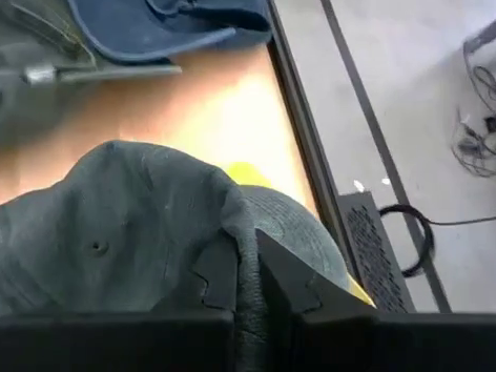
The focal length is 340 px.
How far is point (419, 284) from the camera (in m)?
1.413
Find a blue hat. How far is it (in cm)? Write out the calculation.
Pixel: (142, 26)
Opposite edges: (81, 28), (269, 28)
Size in the image = 269 - 81 = 188 px
Physical size ≈ 20.6 cm
Distance = focal length × physical size / size in the image = 340 × 20.6 / 188 = 37.3 cm
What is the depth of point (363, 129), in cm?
165.1
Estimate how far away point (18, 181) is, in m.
0.299
